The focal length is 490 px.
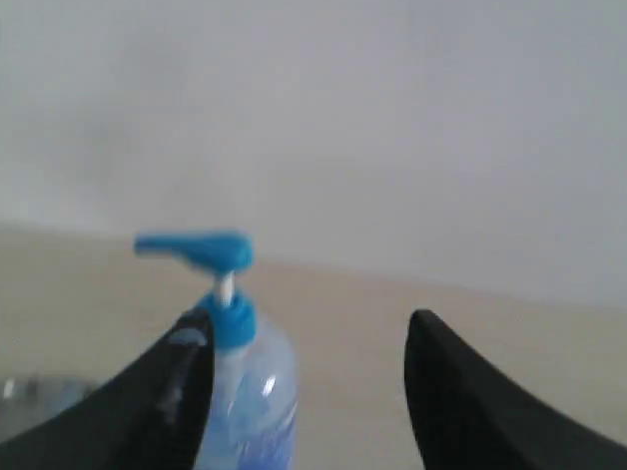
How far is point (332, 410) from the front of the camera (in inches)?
18.66

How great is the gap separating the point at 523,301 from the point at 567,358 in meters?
0.110

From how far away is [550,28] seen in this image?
0.531 meters

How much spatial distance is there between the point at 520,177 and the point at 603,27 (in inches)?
7.14

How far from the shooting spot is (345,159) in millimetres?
639

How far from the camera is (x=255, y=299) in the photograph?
635 mm

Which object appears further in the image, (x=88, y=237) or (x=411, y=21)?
(x=88, y=237)

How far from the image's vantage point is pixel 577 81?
21.56 inches

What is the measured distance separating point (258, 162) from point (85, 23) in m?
0.278

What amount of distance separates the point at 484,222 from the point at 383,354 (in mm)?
224

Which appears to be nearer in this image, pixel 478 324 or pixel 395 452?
pixel 395 452

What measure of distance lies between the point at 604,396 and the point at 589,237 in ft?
0.627

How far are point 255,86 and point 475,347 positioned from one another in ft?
1.353

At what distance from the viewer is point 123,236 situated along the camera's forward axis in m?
0.767

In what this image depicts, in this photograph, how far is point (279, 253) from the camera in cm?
71.8

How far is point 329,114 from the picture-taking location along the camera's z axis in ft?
2.025

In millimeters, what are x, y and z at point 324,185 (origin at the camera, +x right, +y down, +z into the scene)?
(16, -68, 662)

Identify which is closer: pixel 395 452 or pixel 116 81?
pixel 395 452

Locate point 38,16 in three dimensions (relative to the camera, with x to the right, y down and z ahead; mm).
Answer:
(-355, -282, 629)

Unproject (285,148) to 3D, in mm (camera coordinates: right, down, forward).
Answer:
(-38, -115, 649)

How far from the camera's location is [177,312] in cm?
60.3
